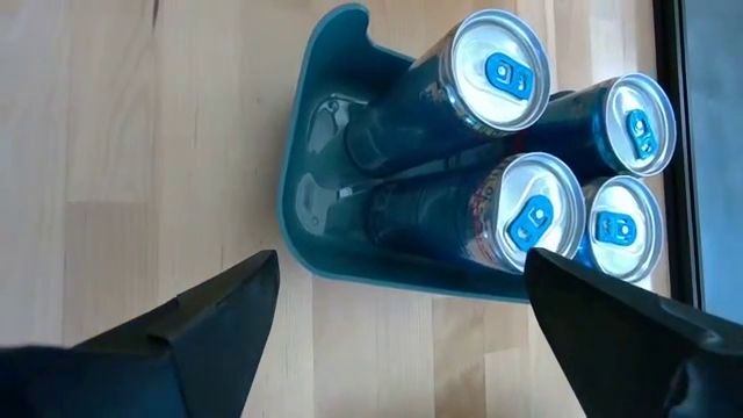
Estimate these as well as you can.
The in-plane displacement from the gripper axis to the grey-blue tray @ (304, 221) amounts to 5.7 centimeters to the left and 4.4 centimeters down.
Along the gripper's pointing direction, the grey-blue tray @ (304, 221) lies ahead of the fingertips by 14.4 centimeters.
